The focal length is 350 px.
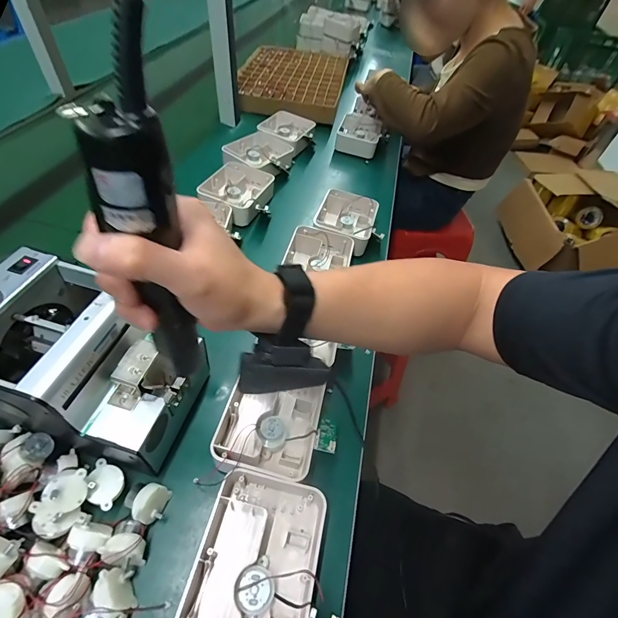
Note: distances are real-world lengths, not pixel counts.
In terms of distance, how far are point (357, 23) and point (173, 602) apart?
1427 millimetres

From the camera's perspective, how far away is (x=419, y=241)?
1.111 m

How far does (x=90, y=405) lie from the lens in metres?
0.305

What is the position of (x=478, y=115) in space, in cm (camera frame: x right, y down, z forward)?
(36.1, -41.5, 73.8)

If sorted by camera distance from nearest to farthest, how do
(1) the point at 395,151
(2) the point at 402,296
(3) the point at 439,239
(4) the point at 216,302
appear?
(4) the point at 216,302 < (2) the point at 402,296 < (1) the point at 395,151 < (3) the point at 439,239

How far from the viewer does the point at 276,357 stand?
25.9cm

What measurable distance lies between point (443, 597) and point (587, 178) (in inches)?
82.08

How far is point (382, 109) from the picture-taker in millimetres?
760

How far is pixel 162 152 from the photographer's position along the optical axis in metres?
0.173

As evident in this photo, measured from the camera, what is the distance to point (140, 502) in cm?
31.0

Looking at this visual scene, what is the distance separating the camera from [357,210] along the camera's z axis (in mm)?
668

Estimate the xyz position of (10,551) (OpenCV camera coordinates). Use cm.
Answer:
(-22.7, 18.5, 26.3)

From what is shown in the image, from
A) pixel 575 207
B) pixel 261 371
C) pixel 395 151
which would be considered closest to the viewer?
pixel 261 371

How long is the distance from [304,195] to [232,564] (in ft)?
1.995

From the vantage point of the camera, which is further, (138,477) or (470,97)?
(470,97)

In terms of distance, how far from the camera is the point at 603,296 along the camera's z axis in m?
0.236

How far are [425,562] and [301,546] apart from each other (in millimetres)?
182

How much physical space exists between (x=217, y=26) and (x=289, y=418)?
758 millimetres

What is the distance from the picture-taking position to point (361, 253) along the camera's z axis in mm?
587

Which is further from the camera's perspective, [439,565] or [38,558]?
[439,565]

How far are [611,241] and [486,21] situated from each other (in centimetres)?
117.0

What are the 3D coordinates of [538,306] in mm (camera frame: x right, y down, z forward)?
(175, -2, 264)

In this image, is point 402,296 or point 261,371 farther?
point 402,296
